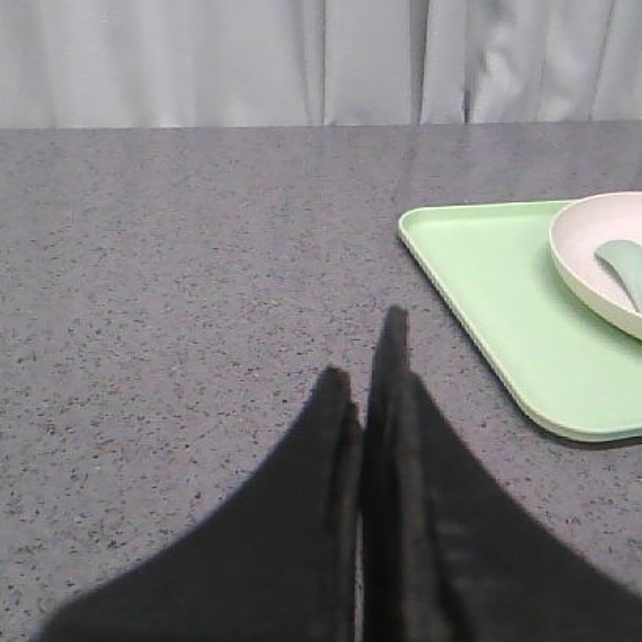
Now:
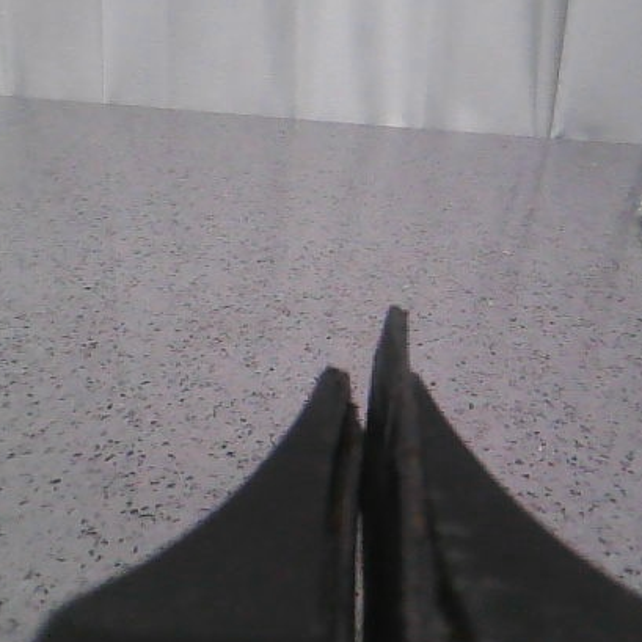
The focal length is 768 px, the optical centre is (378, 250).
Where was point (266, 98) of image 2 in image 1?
[18, 107]
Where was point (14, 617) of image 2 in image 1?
out of view
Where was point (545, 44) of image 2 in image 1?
[308, 36]
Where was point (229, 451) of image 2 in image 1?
out of view
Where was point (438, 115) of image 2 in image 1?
[210, 112]
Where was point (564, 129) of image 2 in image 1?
[336, 116]
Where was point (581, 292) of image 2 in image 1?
[340, 344]
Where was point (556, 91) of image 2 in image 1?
[324, 80]
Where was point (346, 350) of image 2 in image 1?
[112, 468]
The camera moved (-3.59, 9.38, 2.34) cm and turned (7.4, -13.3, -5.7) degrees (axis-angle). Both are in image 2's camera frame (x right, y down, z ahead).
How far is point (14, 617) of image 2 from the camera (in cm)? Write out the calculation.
In image 1: out of view, so can't triangulate
Estimated depth ≈ 19.5 cm
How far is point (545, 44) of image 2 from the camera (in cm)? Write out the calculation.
In image 1: (308, 36)
Lens distortion: small
Without the rotation = (308, 36) rotated by (-7.4, 13.3, 5.7) degrees = (503, 142)
Shift in y = 142 − 44 = 98 px
Pixels from centre = 142 − 250 = -108 px
Depth = (focal length × move down − pixels from centre × move ahead) ÷ shift = (768 × 9.38 − (-108) × 2.34) ÷ 98 = (7203.84 − (-252.72)) ÷ 98 = 7456.56 ÷ 98 = 76.1 cm
